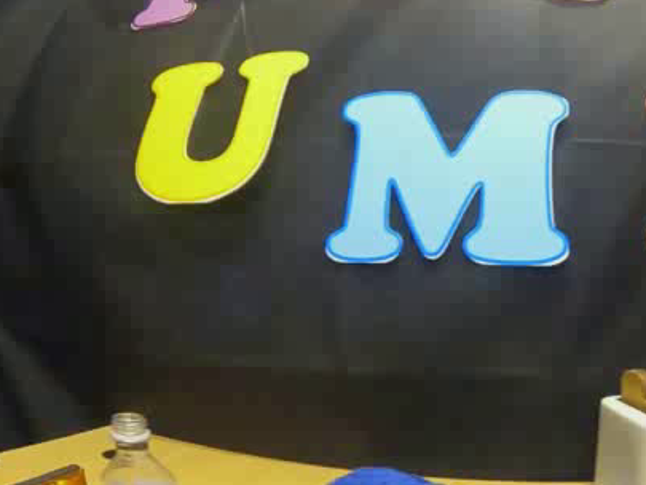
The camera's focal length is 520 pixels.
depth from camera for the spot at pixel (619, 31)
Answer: 712 millimetres
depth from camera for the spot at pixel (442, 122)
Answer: 763 millimetres
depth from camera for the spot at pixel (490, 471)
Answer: 641 millimetres
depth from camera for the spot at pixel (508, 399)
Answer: 647 millimetres
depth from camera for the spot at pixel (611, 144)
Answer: 665 millimetres
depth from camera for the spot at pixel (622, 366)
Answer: 601 millimetres
